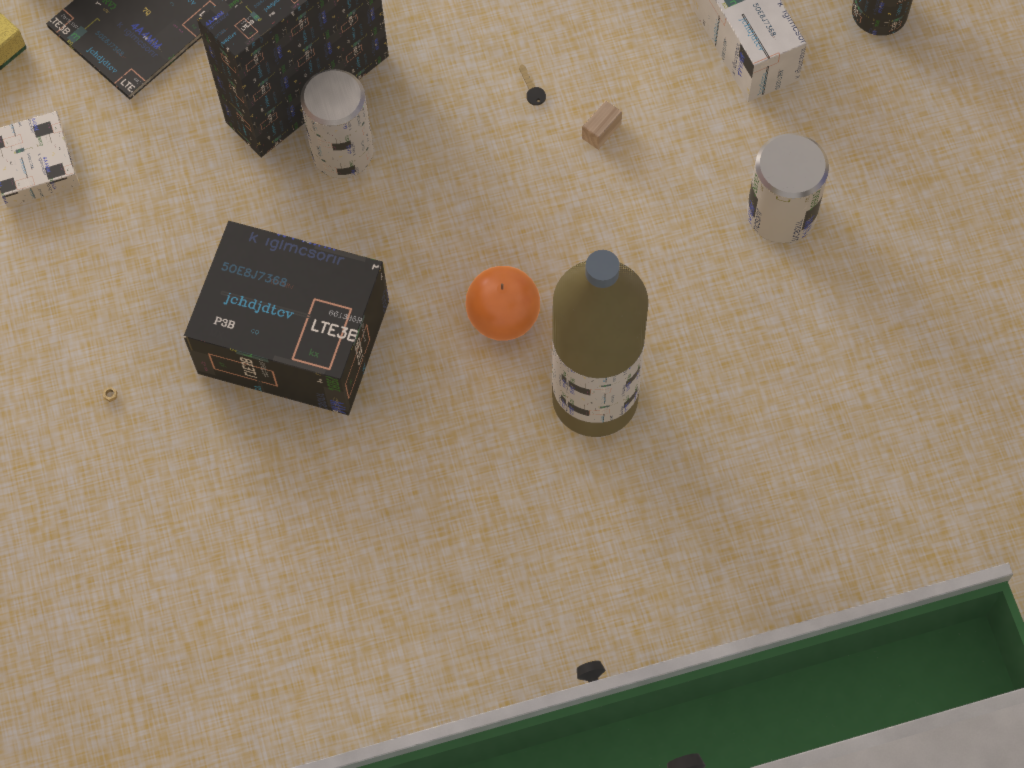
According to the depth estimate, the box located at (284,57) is 218 centimeters from the camera.
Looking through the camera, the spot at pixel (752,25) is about 226 centimeters away.
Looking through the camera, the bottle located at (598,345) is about 196 centimeters away.
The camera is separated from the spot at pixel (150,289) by 224 centimeters.
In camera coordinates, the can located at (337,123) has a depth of 218 centimeters.
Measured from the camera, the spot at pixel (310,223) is 227 centimeters away.
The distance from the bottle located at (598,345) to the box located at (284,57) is 48 centimeters.
